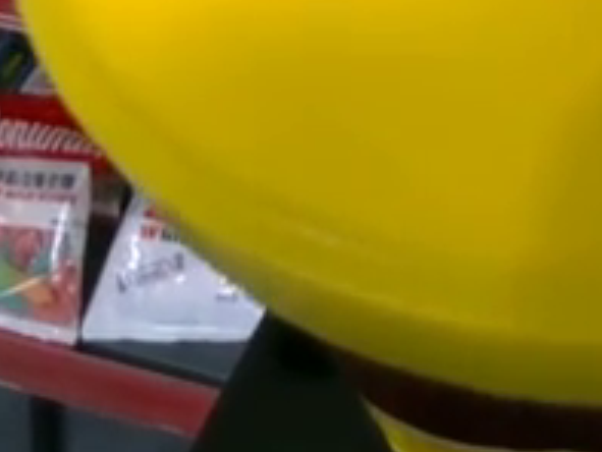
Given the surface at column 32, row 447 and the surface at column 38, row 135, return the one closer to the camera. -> Closer: the surface at column 38, row 135
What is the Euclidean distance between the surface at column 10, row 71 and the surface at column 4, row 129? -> Close to 71 millimetres.
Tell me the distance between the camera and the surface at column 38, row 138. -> I'd say 758 millimetres.
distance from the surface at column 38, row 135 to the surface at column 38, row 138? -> I get 2 millimetres.
